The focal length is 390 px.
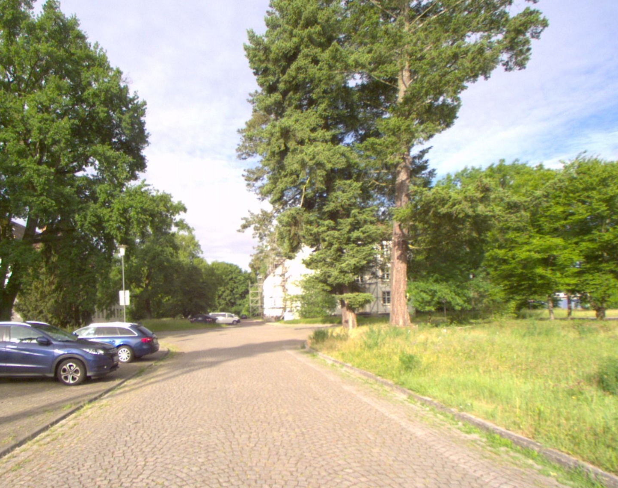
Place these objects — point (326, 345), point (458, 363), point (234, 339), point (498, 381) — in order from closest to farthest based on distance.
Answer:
point (498, 381), point (458, 363), point (326, 345), point (234, 339)

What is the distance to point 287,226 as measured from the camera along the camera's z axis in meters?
22.0

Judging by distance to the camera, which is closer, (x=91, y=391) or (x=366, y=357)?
(x=91, y=391)

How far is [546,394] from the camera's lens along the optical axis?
22.2 ft

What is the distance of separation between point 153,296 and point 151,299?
79cm

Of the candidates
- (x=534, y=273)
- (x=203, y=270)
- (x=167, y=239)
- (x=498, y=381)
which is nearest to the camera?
(x=498, y=381)

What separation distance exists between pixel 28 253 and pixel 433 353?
2554 cm

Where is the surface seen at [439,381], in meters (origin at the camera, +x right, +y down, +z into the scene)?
(2.51, 2.71, 7.77)

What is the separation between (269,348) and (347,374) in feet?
25.5

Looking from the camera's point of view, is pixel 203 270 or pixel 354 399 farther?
pixel 203 270

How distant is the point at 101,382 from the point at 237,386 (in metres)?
3.46

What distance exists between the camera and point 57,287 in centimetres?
4136

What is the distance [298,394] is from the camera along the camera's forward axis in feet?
25.2

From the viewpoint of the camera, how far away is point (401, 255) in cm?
2244

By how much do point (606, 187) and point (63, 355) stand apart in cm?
3308

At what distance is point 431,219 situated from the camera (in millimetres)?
18299

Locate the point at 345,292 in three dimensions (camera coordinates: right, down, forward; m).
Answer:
(1.92, 2.85, 22.77)

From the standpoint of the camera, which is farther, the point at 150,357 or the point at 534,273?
the point at 534,273

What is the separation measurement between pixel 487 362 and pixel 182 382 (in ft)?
24.0

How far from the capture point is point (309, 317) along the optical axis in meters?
56.6

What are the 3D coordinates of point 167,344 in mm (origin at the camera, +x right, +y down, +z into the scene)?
(-8738, 6039, 22250)

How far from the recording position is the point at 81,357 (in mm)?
8322

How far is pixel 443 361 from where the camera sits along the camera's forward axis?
393 inches
